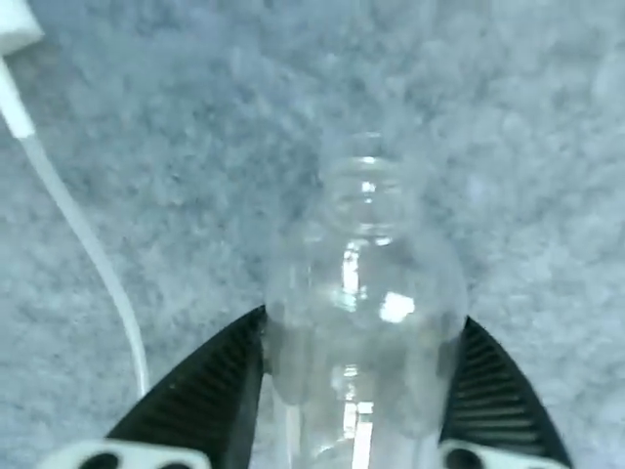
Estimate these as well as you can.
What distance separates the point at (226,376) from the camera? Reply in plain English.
I'd say 0.095m.

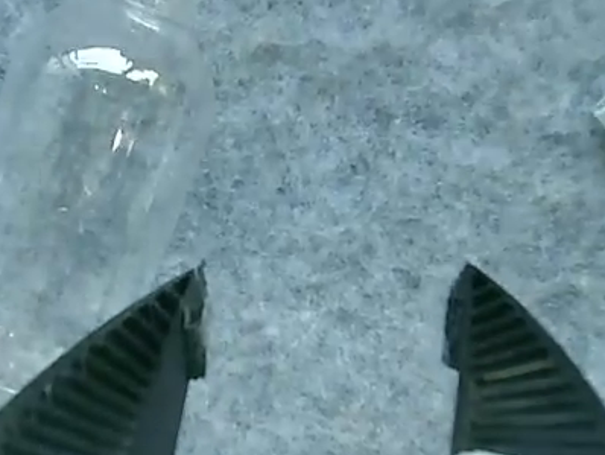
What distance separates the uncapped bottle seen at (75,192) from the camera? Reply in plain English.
I'd say 0.156m.

